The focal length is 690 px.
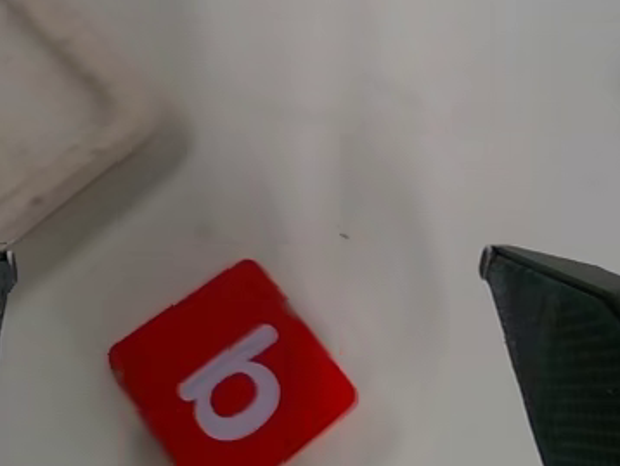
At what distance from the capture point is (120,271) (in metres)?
0.132

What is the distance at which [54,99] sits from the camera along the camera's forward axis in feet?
0.459

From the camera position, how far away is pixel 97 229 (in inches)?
5.28

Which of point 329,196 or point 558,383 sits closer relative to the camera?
point 558,383

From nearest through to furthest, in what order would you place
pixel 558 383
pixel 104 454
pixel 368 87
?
1. pixel 558 383
2. pixel 104 454
3. pixel 368 87

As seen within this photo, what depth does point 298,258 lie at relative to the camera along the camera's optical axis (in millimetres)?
141

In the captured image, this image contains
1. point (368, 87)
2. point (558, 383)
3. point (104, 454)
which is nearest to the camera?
point (558, 383)

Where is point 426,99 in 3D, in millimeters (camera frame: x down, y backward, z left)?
(-30, -161, -26)

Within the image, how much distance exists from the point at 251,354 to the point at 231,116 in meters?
0.055

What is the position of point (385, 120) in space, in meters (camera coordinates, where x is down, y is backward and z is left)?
(-0.025, -0.157, -0.016)

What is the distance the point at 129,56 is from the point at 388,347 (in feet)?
0.272

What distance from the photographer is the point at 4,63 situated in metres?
0.141

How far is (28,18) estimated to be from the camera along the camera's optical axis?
145 millimetres

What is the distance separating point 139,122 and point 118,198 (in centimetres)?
1.8

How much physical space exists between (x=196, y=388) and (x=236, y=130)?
58mm

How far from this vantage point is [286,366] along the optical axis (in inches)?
4.79

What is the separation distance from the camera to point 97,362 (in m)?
0.124

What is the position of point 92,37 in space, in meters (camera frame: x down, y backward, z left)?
(-0.044, -0.147, 0.048)

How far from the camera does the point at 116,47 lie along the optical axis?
14.7cm

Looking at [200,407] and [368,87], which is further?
[368,87]

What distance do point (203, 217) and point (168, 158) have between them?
15 millimetres
